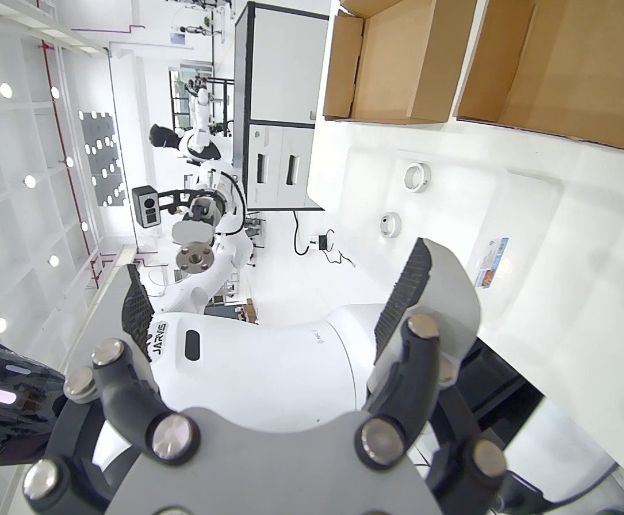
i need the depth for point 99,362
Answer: 2.7 inches
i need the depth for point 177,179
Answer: 208.1 inches
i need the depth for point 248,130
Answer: 39.2 inches
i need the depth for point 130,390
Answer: 2.5 inches
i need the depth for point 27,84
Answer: 137.9 inches
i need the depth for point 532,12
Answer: 11.5 inches
